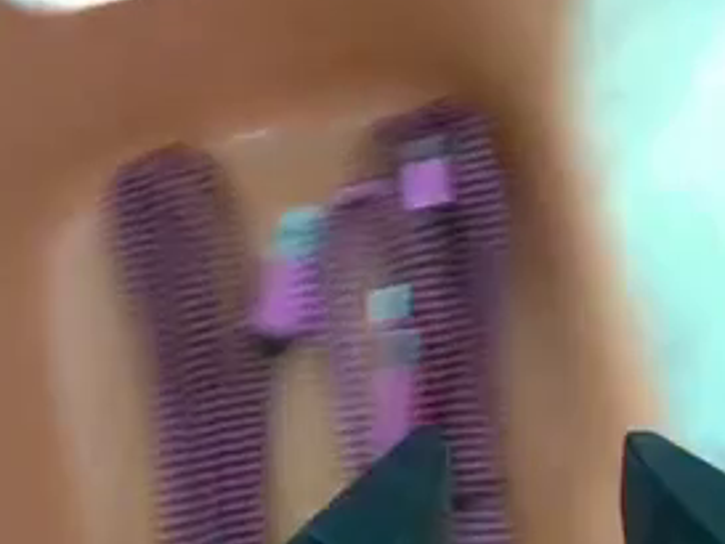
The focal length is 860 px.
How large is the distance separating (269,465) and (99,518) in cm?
4.1

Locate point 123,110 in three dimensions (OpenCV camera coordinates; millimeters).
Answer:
(-55, -37, 210)

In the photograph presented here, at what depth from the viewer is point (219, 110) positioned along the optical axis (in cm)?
21.5

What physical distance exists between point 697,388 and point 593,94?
7.5cm

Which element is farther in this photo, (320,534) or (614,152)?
(614,152)

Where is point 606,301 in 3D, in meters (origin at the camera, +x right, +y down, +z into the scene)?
(0.056, 0.007, 0.192)

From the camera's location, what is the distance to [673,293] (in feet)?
0.627

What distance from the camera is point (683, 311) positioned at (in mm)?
190

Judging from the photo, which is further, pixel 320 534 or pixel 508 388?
pixel 508 388

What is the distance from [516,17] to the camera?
0.569 feet

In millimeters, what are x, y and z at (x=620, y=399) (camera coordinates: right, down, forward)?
(58, 29, 187)

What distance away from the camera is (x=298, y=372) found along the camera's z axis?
0.676 ft

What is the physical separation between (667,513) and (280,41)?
14.5 cm

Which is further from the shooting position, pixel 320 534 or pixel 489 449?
pixel 489 449

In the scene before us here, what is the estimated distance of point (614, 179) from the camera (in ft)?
0.657

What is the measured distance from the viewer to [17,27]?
0.595 feet

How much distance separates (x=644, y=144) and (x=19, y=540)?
0.166m

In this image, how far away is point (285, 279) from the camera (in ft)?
0.680

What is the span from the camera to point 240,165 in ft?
0.720

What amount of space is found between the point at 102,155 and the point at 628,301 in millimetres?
130
